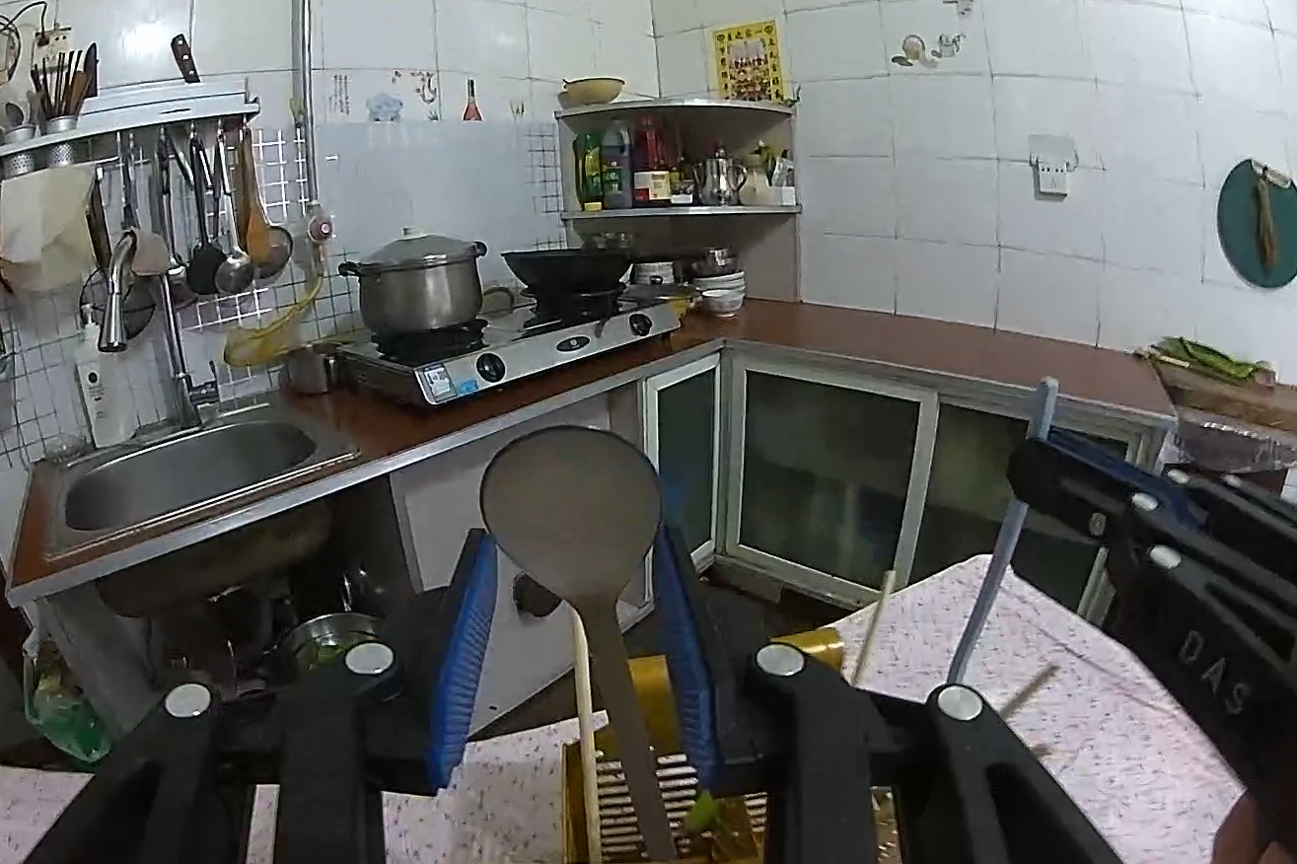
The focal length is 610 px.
For my lab report, what is the width of the pot at (415, 282)? Report lengths in millimeters. Format: JSON
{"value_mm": 228}

Depth reading at the metal spoon at (585, 540)? Report lengths in millimeters. Format: JSON
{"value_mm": 114}

